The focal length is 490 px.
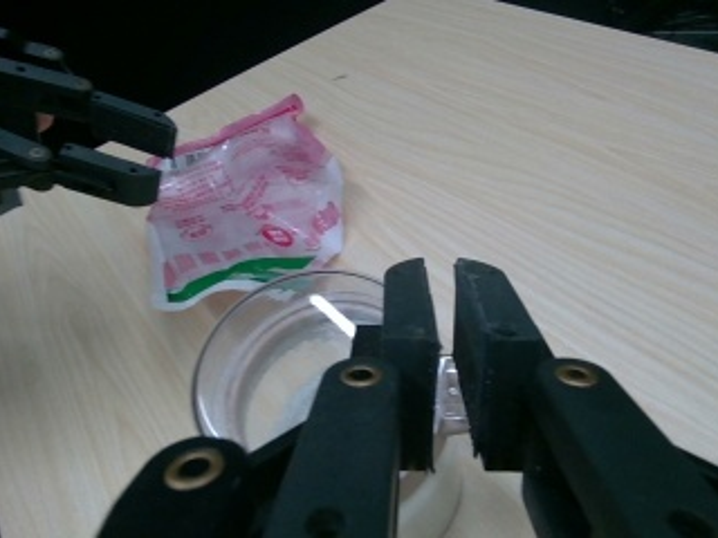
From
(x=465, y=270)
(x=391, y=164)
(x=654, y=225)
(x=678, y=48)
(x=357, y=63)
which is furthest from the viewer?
(x=357, y=63)

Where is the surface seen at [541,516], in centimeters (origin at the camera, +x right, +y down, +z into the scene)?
(2.6, 3.5, 6.7)

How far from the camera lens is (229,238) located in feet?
1.010

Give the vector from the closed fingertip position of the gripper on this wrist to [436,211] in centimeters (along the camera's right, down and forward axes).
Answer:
(3.6, -4.6, 22.6)

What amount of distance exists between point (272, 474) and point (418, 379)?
2.5 cm

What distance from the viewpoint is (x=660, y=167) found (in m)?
0.320

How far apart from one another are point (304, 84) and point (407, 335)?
0.476m

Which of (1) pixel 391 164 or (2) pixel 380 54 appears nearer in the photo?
(1) pixel 391 164

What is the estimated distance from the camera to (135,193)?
23.8 cm

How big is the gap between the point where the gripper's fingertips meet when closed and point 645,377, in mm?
176

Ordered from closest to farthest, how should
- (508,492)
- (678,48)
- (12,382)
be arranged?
(508,492), (12,382), (678,48)

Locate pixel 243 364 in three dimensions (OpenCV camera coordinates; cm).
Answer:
(-3.9, 3.3, 17.2)

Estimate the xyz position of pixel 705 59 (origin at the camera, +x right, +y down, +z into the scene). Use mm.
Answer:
(299, -182, 395)

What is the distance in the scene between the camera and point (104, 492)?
0.254 m

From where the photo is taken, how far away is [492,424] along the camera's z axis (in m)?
0.077

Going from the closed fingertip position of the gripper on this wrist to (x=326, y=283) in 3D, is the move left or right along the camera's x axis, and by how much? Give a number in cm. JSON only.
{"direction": "left", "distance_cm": 3.0}

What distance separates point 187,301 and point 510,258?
0.613 ft

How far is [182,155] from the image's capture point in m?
0.388

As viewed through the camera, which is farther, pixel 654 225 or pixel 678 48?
pixel 678 48

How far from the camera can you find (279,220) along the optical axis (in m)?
0.330

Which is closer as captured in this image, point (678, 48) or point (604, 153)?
point (604, 153)

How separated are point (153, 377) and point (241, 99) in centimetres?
31.7

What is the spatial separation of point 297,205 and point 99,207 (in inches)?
7.96

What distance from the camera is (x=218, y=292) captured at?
13.01 inches

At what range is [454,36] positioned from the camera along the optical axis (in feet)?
1.673

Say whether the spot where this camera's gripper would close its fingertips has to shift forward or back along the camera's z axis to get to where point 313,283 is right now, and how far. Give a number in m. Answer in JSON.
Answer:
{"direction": "forward", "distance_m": 0.073}

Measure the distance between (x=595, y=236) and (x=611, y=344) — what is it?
7.8 centimetres
